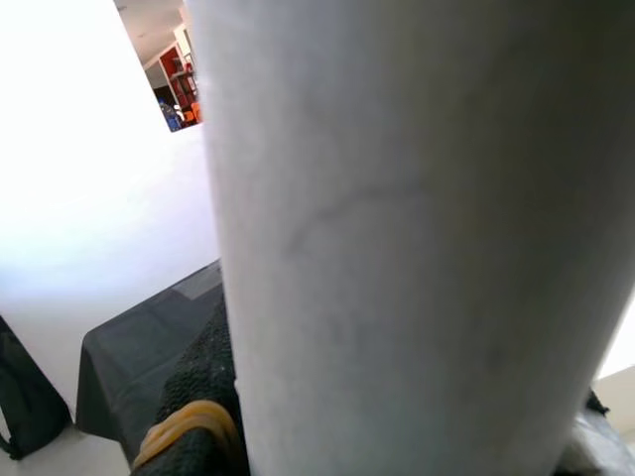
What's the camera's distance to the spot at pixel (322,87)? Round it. 5 centimeters.
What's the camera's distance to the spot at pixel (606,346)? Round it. 6 centimeters.
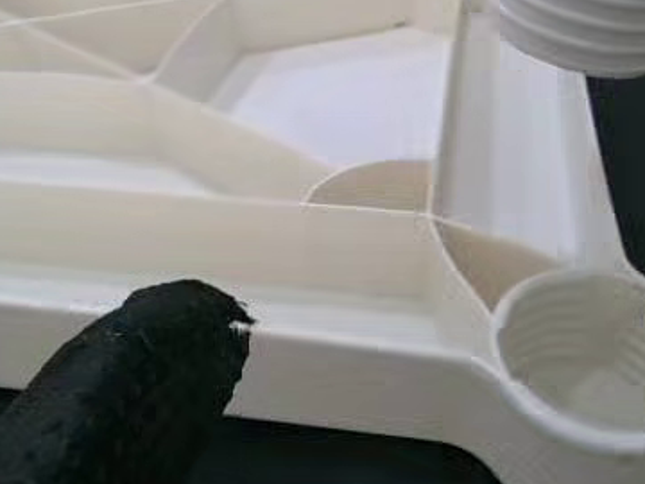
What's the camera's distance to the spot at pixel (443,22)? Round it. 37 centimeters.
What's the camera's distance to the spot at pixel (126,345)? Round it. 8 centimeters.
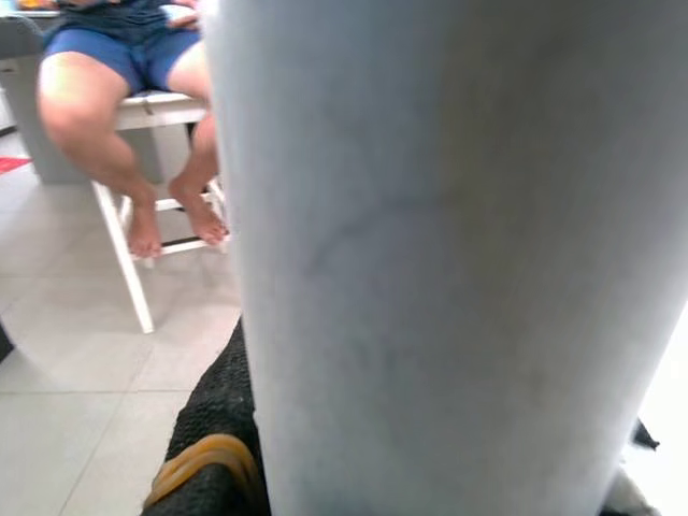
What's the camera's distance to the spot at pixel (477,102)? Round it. 4 centimeters.
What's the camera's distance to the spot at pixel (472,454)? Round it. 6 centimeters.
